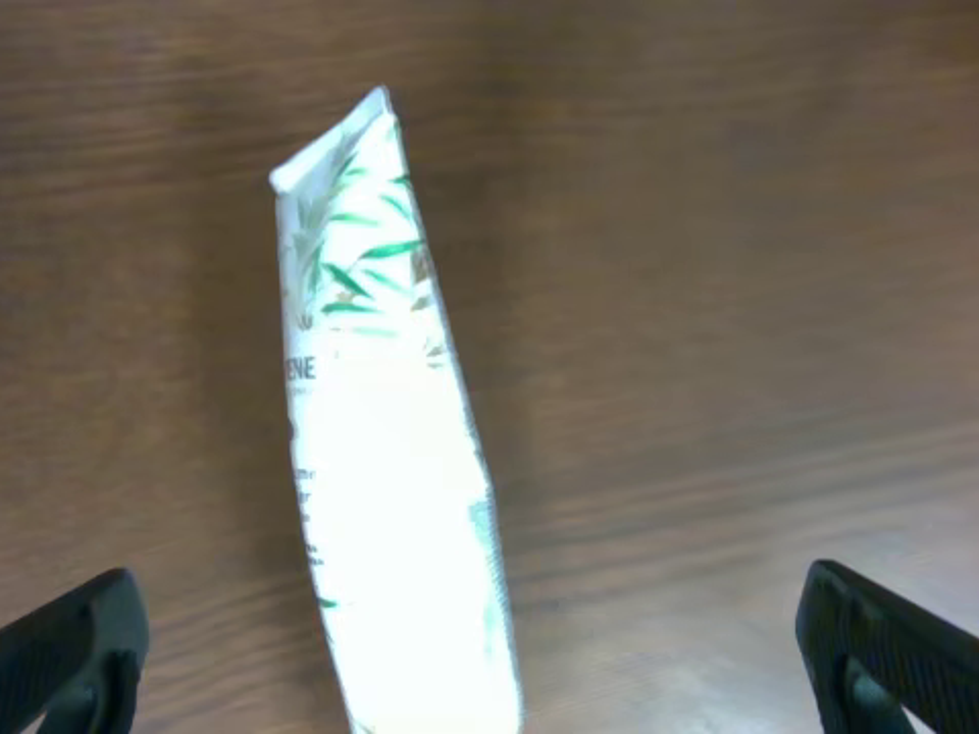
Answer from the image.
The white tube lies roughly 9 centimeters from the fingertips.
